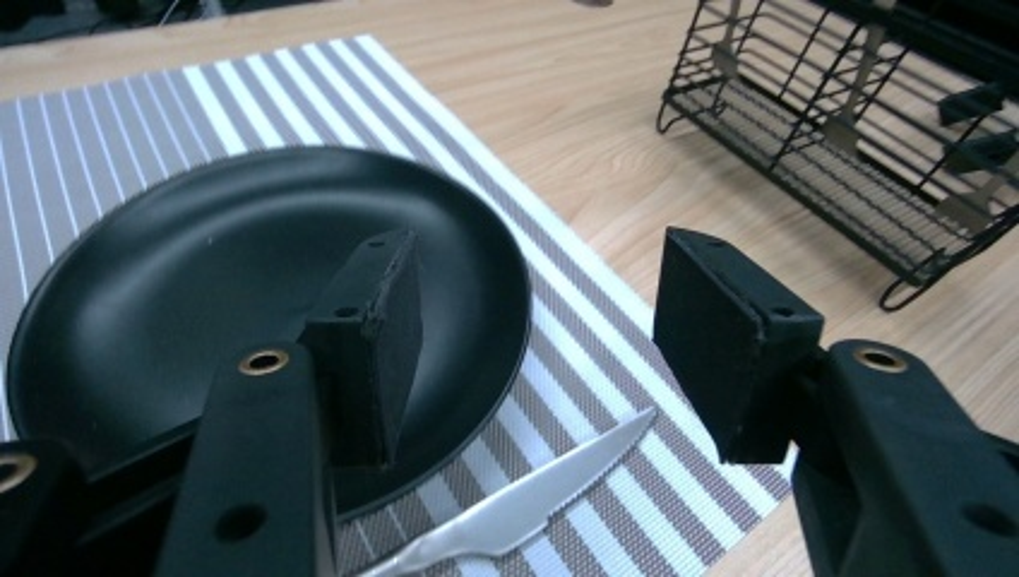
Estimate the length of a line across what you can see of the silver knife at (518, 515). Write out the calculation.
True size: about 2.0 cm
Edge pixels: (503, 489), (531, 537)
Size in pixels = sqrt((531 - 503)^2 + (537 - 489)^2) = 56 px
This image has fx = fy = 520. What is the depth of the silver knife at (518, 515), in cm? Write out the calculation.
Depth = focal length * true size / size in pixels = 520 * 2.0 / 56 = 18.6 cm
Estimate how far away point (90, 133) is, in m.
0.330
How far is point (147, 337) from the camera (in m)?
0.232
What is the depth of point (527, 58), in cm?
44.8
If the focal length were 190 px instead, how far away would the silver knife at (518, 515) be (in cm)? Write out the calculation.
Depth = focal length * true size / size in pixels = 190 * 2.0 / 56 = 6.8 cm
